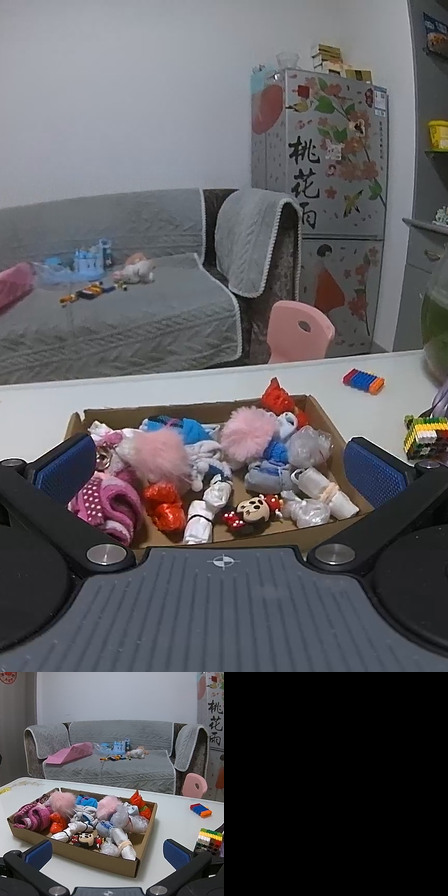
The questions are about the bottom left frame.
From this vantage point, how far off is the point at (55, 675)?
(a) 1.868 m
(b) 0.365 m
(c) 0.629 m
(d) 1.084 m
a

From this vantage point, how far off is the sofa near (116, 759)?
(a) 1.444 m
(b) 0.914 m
a

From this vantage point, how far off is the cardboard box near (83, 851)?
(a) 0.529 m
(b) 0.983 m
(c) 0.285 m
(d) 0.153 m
c

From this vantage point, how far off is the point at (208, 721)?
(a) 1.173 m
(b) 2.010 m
a

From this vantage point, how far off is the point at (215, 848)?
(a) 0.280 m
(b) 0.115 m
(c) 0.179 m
a

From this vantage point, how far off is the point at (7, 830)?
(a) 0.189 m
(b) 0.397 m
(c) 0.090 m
b

